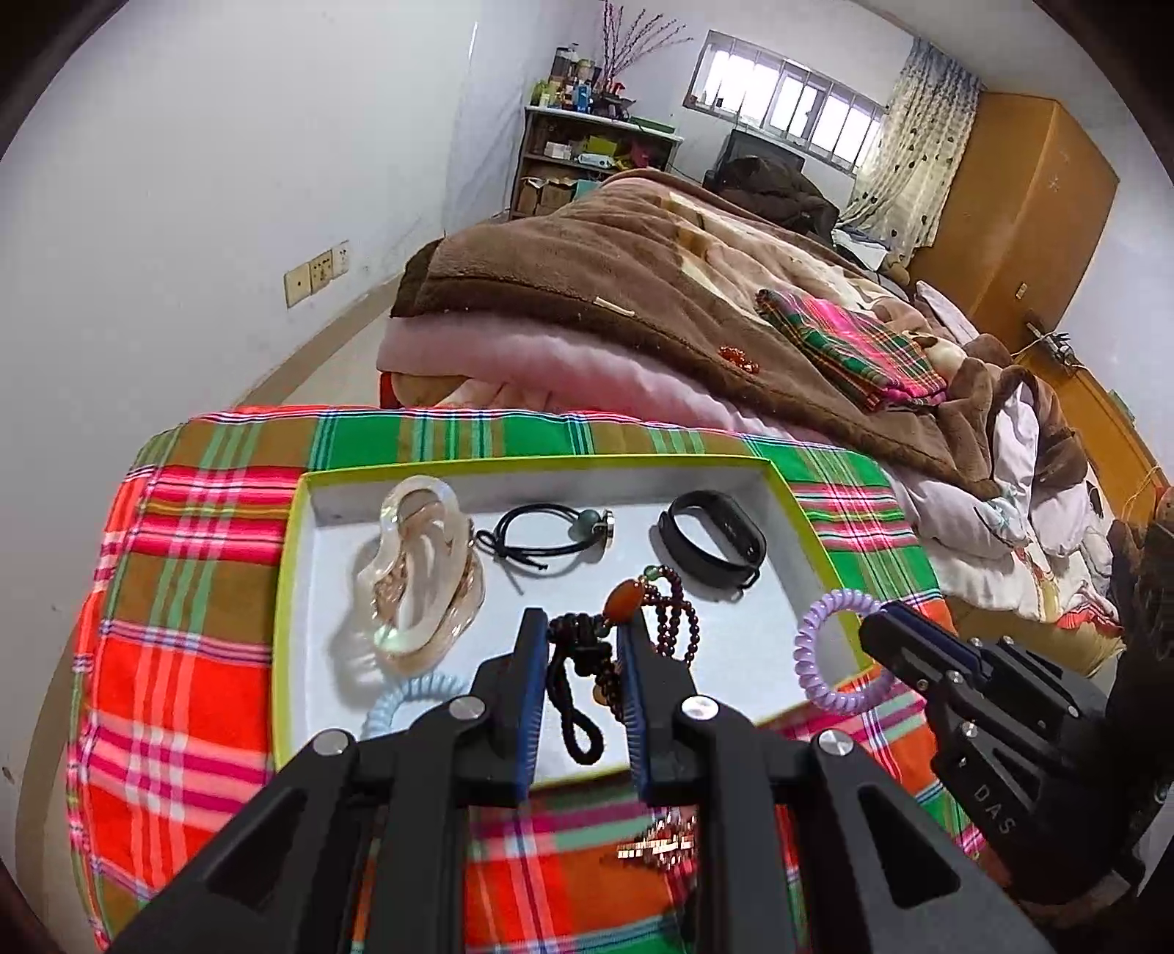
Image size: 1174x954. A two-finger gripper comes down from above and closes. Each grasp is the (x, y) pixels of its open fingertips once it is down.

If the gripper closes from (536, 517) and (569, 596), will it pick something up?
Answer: Yes

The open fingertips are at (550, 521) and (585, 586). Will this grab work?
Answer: Yes

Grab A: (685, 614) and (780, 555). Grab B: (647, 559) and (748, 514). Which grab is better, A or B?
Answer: B

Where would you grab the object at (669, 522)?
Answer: [[643, 522], [768, 569]]

